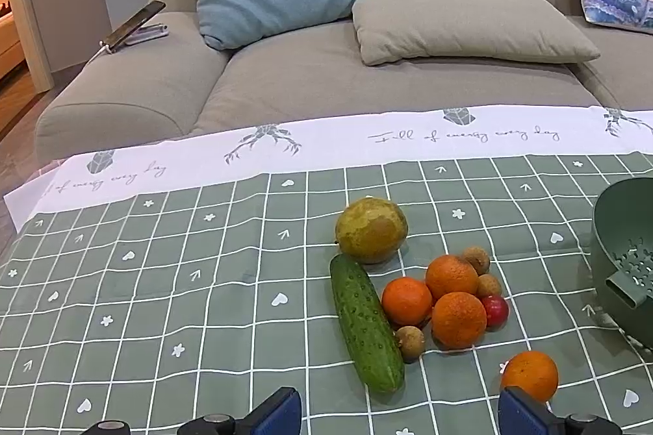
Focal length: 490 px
Prompt: Find a small red fruit and give the pixel.
Response: <494, 310>

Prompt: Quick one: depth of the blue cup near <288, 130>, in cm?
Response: No blue cup visible

Prompt: Camera distance of the green checked cloth near <137, 302>, in cm?
Response: 44.5 centimeters

Prompt: Find the grey sofa and give the pixel.
Response: <398, 74>

Prompt: Give a pixel on a cucumber, and its distance along the optical axis in cm.
Response: <365, 332>, 37.6 centimeters

